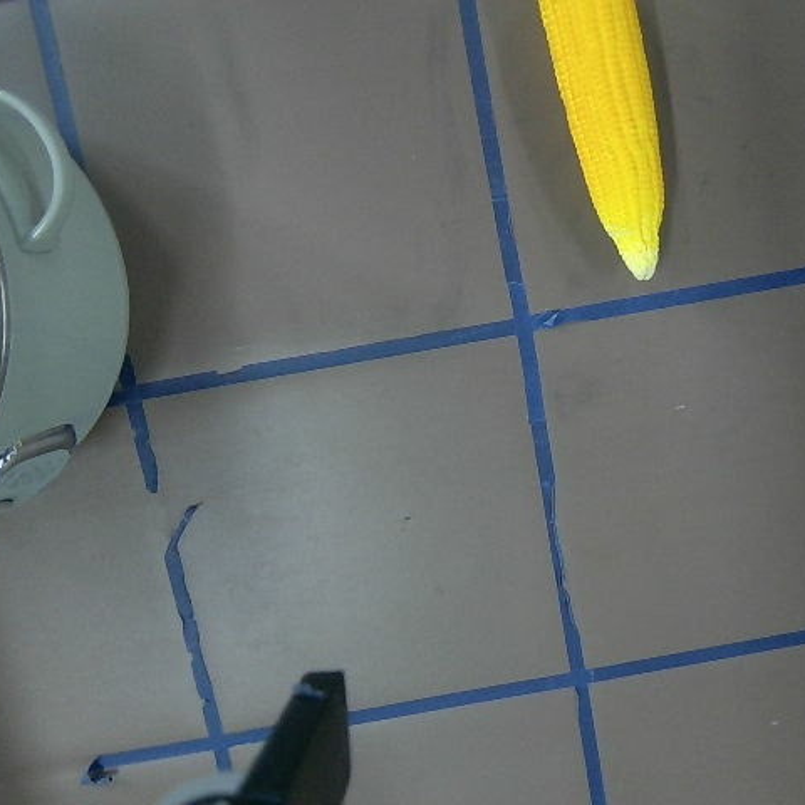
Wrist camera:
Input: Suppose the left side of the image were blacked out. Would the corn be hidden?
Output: No
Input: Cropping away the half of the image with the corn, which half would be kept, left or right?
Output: Left
